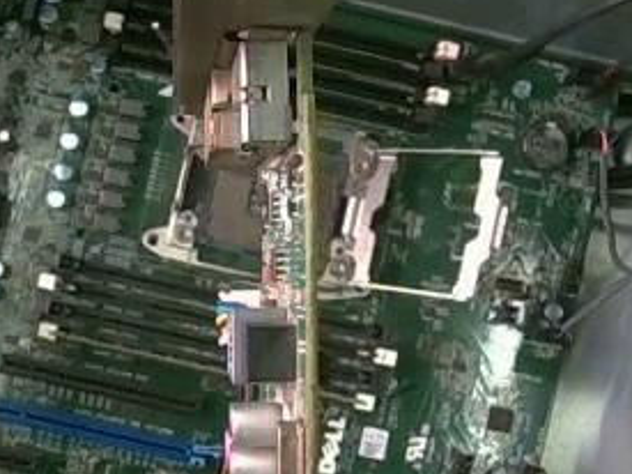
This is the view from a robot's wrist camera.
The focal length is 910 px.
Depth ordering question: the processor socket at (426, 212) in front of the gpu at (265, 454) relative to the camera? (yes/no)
No
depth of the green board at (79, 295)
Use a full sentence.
The green board at (79, 295) sits 38.8 cm from the camera.
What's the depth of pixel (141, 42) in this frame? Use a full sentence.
The estimated depth of pixel (141, 42) from the camera is 40.6 cm.
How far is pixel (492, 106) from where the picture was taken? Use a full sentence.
Measured from the camera, pixel (492, 106) is 42.8 cm away.
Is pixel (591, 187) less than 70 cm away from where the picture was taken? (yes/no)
Yes
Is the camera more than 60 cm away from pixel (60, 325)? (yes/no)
No
